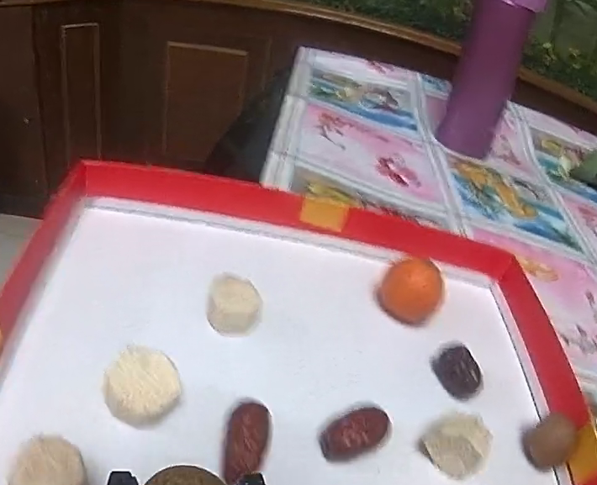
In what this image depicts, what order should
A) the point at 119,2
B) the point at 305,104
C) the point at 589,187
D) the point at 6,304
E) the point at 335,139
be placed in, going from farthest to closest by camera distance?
the point at 119,2 > the point at 589,187 > the point at 305,104 > the point at 335,139 > the point at 6,304

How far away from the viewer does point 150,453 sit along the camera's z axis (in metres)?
0.163

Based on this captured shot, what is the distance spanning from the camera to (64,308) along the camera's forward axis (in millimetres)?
208

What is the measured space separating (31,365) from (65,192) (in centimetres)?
9.7

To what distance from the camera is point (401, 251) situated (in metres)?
0.301

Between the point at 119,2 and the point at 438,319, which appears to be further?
the point at 119,2

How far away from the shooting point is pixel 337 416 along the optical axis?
0.656ft

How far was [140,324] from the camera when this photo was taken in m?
0.213

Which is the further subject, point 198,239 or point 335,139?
point 335,139

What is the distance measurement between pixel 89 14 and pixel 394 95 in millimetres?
1025

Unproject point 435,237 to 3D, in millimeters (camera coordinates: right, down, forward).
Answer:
(81, -5, 298)

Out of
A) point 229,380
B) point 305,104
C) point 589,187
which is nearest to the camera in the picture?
point 229,380

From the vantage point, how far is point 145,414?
0.165 meters

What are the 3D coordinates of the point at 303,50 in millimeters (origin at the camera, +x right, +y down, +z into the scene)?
(16, -266, 685)

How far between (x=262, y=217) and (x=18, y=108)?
1.334 meters

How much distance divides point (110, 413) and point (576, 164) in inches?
25.28

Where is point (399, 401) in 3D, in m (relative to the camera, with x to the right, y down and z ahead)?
(0.046, 0.067, 0.216)

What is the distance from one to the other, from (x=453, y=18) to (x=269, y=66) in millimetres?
539

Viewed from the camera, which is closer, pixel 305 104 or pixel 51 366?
pixel 51 366

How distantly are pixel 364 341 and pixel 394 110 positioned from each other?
407 millimetres

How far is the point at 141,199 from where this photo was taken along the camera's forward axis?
0.279 metres

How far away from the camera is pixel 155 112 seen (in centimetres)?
147.4

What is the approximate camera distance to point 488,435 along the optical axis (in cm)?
18.8
